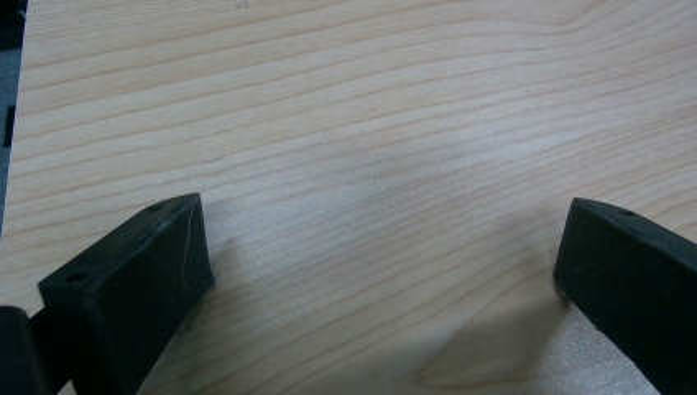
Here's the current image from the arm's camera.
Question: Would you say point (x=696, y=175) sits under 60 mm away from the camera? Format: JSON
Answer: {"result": false}

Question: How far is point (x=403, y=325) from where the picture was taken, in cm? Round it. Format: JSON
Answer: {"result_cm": 9}

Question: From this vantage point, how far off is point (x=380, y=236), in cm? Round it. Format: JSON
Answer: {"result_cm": 10}

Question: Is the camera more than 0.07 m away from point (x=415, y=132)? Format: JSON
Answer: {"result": true}

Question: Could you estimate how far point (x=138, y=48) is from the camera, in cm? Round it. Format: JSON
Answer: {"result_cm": 13}

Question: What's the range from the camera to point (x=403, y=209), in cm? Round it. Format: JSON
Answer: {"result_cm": 11}

